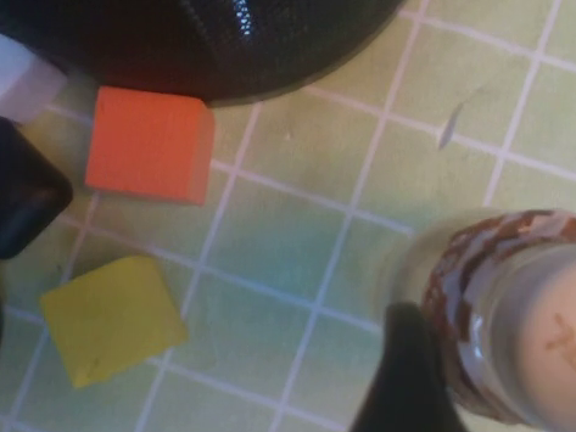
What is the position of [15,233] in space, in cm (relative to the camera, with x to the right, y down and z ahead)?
(-10.3, 0.7, 28.6)

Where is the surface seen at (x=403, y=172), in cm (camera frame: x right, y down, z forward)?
(4.6, -1.7, 29.1)

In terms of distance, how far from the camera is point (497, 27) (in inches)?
11.54

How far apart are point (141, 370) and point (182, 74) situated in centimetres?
11.7

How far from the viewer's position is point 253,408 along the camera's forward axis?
286mm

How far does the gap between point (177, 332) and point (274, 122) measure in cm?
9.1

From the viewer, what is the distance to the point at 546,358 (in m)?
0.11

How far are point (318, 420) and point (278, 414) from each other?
1.6 cm

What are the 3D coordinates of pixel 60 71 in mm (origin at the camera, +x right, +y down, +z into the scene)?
(-88, -56, 293)

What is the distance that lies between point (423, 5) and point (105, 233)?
15.6 cm

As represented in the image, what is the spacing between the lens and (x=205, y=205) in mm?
296

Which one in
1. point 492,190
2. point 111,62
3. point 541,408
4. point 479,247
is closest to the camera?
point 541,408

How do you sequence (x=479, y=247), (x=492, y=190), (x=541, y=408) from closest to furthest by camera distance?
(x=541, y=408), (x=479, y=247), (x=492, y=190)

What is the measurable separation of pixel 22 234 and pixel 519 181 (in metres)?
0.19

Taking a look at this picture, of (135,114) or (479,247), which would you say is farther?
(135,114)

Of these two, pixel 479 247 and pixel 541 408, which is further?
pixel 479 247

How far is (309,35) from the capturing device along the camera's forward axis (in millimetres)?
254

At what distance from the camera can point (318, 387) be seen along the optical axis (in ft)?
0.93

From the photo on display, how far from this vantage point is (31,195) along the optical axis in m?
0.29

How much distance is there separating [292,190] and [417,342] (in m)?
0.20

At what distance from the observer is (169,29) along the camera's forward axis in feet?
0.74

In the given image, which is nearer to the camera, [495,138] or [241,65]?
[241,65]

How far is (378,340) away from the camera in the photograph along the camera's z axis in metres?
0.28
